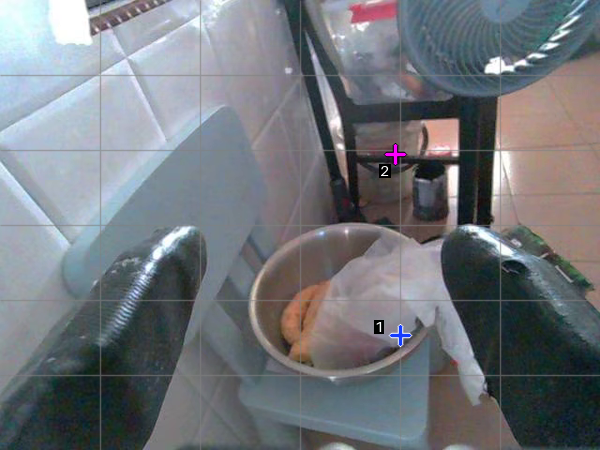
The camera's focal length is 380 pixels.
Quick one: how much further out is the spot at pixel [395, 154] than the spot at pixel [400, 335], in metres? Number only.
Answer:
0.57
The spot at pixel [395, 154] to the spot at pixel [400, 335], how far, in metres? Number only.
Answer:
0.69
